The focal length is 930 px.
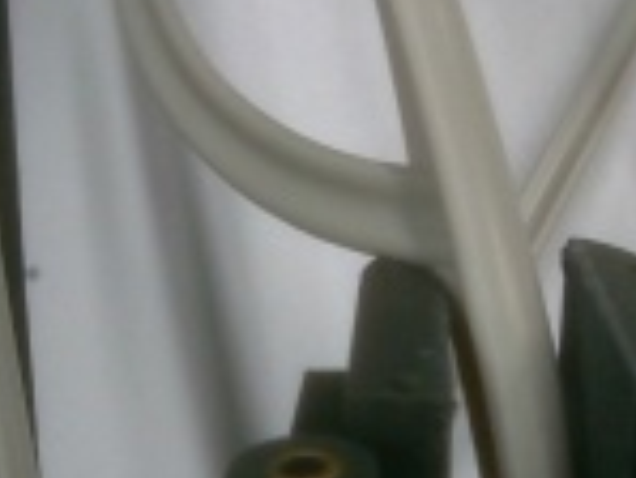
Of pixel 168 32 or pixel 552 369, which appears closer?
pixel 552 369

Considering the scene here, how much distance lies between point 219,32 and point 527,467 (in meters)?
0.182

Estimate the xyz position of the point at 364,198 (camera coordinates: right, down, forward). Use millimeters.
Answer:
(5, -4, 102)

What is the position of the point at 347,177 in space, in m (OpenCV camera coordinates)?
(0.004, -0.007, 0.104)

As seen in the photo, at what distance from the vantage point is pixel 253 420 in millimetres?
197

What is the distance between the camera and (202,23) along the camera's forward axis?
24.6 centimetres

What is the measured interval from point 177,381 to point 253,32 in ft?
0.308

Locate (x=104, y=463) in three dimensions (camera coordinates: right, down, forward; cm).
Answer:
(-4.4, 4.7, 19.8)

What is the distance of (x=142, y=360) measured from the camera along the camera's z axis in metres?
0.207

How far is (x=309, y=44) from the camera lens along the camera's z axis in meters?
0.239

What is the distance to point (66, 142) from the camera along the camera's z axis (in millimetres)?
234

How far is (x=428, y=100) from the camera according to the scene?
93mm

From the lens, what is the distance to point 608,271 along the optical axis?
0.089 metres

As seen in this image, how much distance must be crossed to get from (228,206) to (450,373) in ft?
0.481

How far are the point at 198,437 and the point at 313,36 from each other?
4.16 inches

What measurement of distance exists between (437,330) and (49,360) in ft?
0.469

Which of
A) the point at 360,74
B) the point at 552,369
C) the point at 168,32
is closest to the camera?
the point at 552,369

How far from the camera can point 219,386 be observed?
202 mm

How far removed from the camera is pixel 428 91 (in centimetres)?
9.4

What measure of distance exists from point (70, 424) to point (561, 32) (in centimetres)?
14.9

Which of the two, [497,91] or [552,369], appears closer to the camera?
[552,369]

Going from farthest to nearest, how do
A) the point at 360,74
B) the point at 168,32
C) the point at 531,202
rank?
the point at 360,74 > the point at 531,202 > the point at 168,32
